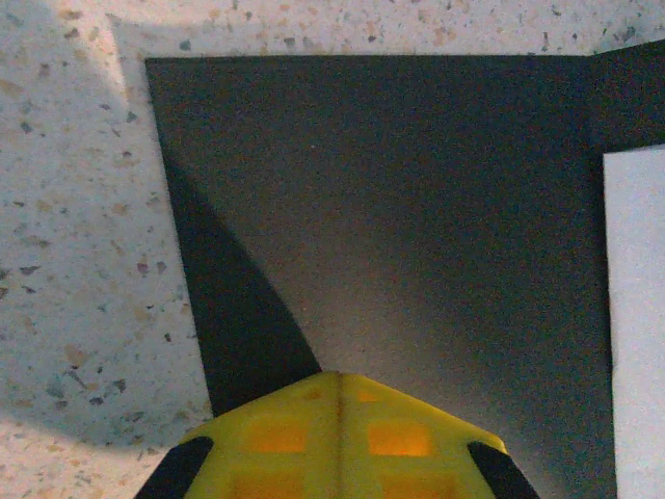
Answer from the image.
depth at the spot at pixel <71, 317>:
7 cm
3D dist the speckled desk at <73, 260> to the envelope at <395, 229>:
7 cm
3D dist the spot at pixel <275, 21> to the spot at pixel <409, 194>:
5 cm
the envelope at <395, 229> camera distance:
10 cm
